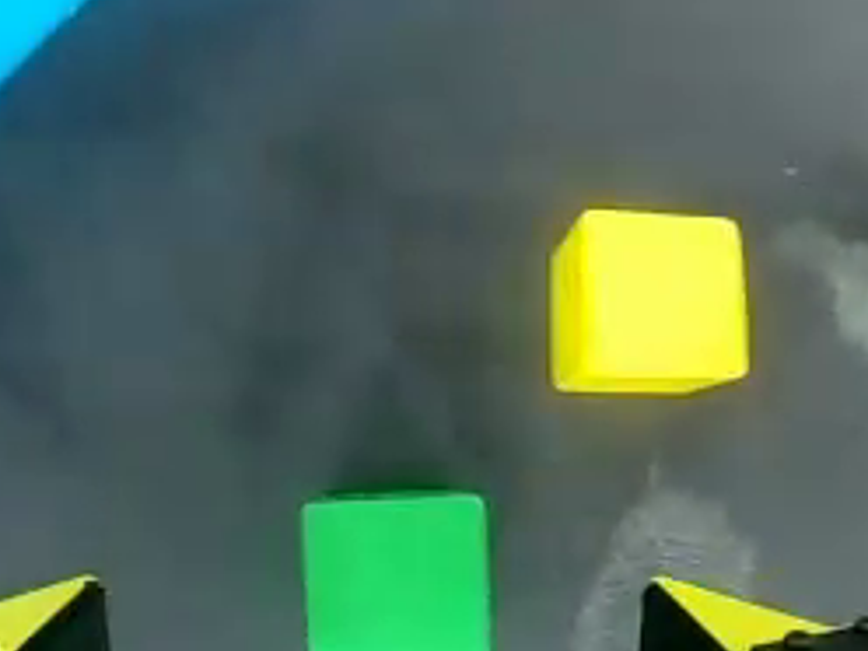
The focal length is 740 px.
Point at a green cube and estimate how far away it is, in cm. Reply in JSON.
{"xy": [393, 582], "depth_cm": 11.3}
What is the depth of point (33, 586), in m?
0.141
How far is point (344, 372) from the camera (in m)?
0.148
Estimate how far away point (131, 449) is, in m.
0.146
